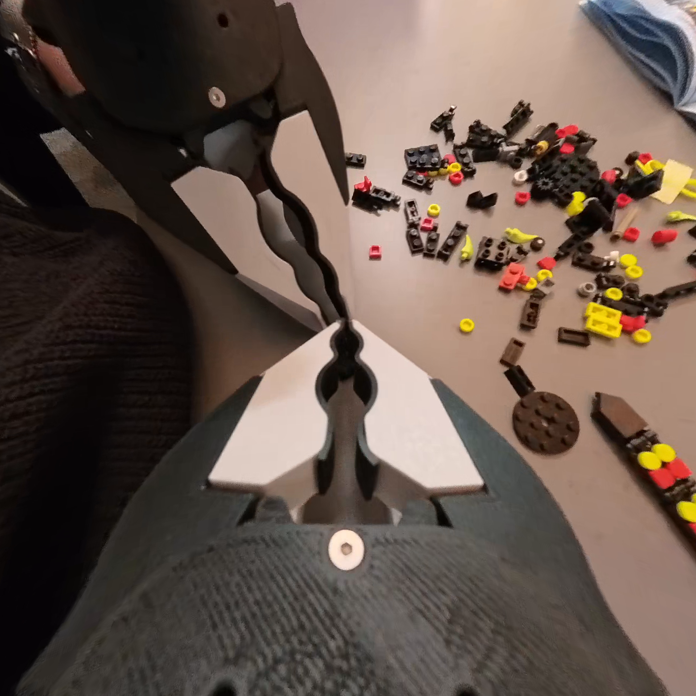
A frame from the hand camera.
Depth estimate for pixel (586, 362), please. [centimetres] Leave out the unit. 16
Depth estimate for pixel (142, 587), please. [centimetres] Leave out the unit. 5
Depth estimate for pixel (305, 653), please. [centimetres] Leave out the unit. 4
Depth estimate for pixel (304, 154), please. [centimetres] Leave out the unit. 13
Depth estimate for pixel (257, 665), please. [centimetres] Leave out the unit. 4
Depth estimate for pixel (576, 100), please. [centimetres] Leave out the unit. 22
